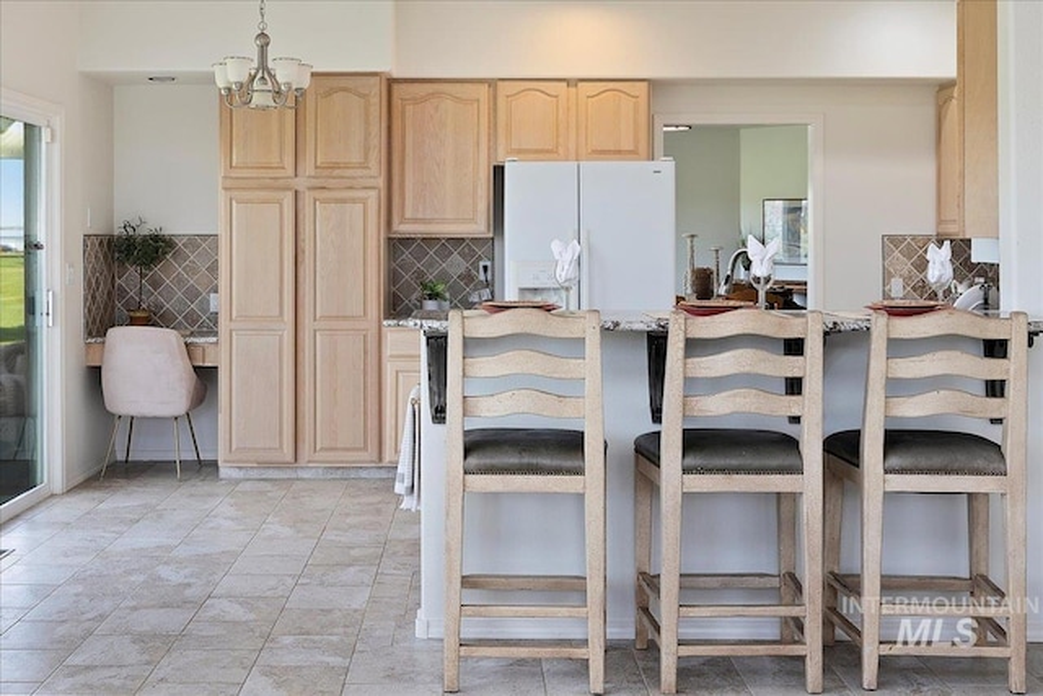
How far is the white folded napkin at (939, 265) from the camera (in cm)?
349.6
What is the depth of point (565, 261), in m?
3.56
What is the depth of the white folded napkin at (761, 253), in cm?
355.7
